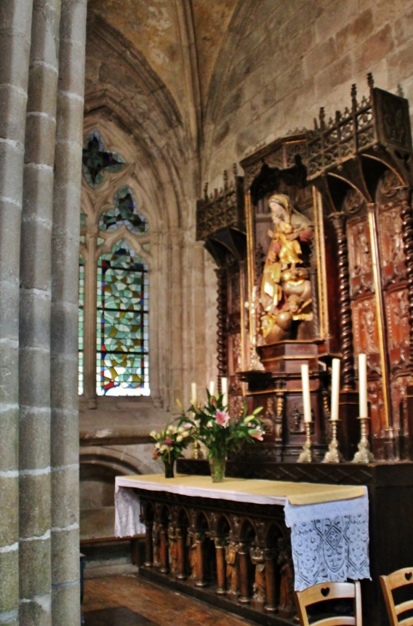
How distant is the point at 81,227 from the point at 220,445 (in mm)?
5084

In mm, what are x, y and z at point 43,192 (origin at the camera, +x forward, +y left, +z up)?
(3520, 810, 599)

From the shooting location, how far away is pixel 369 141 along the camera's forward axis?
662cm

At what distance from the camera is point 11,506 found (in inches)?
120

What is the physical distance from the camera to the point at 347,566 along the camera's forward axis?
16.7 feet

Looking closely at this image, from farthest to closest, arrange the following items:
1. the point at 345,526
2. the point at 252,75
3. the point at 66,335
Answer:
the point at 252,75, the point at 345,526, the point at 66,335

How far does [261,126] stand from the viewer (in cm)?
945

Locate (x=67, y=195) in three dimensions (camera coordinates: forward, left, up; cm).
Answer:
(373, 73, 62)

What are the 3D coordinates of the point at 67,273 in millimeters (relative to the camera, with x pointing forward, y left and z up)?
(3668, 717, 207)

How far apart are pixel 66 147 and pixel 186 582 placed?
4.42 meters

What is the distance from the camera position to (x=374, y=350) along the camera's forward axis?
6886mm

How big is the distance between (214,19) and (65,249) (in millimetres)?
7560

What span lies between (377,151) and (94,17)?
17.6 ft

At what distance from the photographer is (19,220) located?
3318 mm

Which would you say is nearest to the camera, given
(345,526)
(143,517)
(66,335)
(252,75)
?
(66,335)

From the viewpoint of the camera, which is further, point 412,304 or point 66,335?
point 412,304

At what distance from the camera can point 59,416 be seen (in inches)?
138

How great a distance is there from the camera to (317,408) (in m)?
7.29

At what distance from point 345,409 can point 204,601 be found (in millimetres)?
2268

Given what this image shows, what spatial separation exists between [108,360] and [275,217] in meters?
3.54

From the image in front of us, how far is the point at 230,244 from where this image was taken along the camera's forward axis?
9.16 m

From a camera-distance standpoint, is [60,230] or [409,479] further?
[409,479]

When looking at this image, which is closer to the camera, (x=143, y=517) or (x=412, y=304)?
(x=412, y=304)
